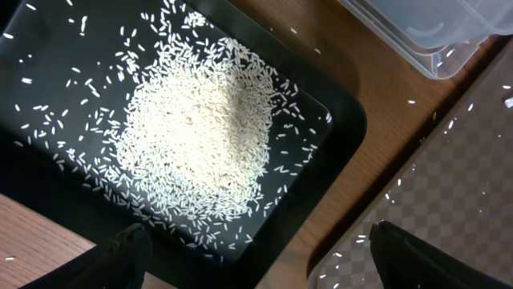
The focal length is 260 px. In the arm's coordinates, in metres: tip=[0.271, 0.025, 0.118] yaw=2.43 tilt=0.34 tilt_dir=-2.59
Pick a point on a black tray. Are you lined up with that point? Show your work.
Black tray: at (43, 188)
Spot straight below the gripper: (241, 166)
Error right in the picture ≈ -0.149 m
Error up in the picture ≈ -0.014 m
Picture right, in the arm's axes = (cos(yaw), sin(yaw)) = (cos(2.43), sin(2.43)) = (-0.757, 0.653)
Picture up, in the arm's axes = (-sin(yaw), cos(yaw)) = (-0.653, -0.757)
Move = error right * picture right + error up * picture up = -0.149 * (-0.757, 0.653) + (-0.014) * (-0.653, -0.757) = (0.122, -0.087) m
Target = tip + move = (0.271, 0.025) + (0.122, -0.087) = (0.393, -0.062) m
Distance to move = sqrt(0.122^2 + (-0.087)^2) = 0.150 m
Lined up (within 0.02 m)? 0.150 >= 0.02, so no
